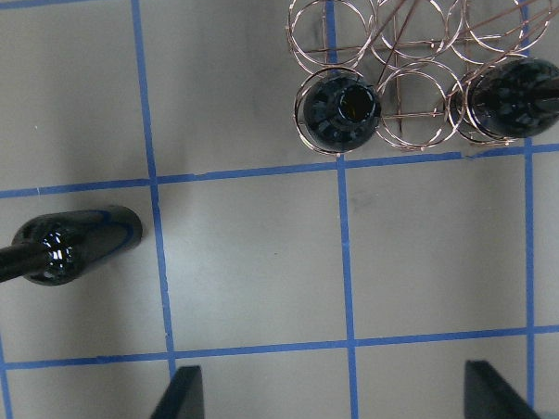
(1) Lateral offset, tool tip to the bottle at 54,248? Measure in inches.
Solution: 9.4 inches to the left, roughly.
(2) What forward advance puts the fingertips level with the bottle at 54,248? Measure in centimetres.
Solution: That'd be 23.8 centimetres.
